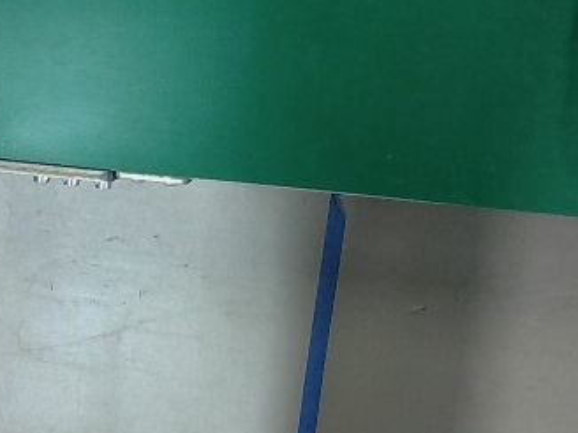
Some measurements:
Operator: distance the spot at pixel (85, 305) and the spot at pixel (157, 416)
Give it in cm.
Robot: approx 7.5 centimetres
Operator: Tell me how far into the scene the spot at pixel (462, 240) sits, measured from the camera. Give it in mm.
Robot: The camera is 442 millimetres from the spot at pixel (462, 240).
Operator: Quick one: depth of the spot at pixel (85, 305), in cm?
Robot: The camera is 44.6 centimetres from the spot at pixel (85, 305).
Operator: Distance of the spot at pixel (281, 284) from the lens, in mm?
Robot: It's about 445 millimetres away.
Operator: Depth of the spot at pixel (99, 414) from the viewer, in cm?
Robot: The depth is 45.8 centimetres.
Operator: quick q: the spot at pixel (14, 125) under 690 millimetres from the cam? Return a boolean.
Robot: true
